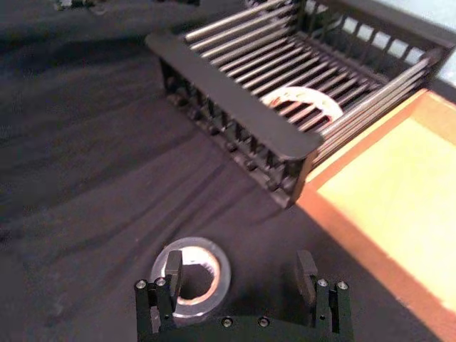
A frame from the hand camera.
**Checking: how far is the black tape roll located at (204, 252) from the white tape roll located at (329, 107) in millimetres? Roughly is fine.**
221

